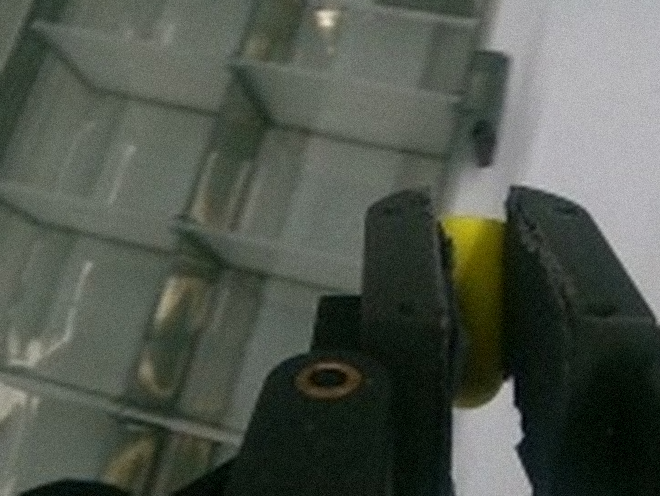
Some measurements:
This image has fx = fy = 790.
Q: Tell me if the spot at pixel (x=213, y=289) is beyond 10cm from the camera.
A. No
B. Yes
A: B
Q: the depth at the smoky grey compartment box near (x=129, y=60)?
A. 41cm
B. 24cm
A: B
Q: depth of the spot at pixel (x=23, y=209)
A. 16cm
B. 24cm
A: B
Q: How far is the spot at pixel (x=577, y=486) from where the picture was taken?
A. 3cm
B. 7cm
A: B
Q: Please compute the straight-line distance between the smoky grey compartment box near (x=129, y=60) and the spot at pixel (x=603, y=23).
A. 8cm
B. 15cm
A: B
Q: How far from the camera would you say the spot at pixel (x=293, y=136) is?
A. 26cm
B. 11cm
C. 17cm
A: A
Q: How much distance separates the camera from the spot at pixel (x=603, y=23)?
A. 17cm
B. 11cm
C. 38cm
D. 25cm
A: D
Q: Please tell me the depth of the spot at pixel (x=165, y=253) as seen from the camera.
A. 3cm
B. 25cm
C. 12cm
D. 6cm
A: B
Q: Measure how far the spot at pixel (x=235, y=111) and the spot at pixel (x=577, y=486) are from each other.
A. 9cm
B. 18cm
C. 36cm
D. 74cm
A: B
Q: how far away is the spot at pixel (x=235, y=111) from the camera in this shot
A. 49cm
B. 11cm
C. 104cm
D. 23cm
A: D
